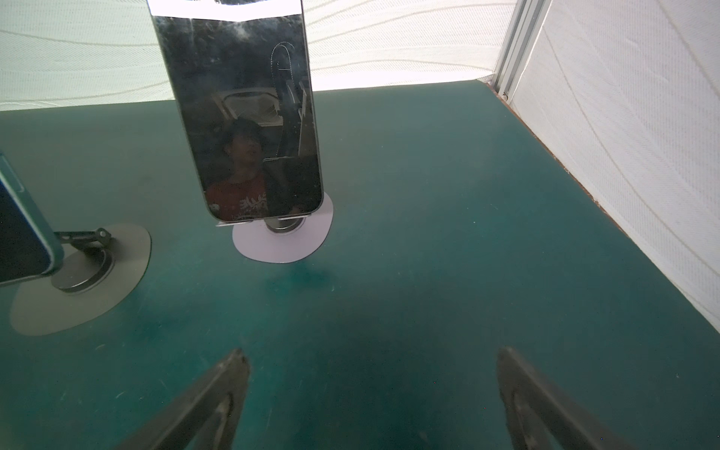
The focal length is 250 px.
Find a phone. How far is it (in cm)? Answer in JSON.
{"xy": [233, 45], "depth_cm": 13.1}
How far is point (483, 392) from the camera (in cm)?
14.9
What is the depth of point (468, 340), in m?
0.167
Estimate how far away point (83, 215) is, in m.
0.223
